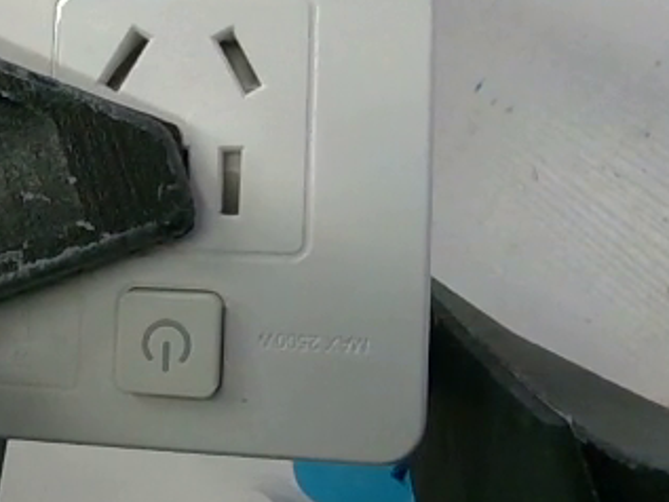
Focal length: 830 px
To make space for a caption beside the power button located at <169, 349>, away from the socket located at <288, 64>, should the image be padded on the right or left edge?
Left

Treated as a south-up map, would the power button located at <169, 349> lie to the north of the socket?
Yes

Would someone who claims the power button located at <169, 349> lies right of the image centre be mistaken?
Yes

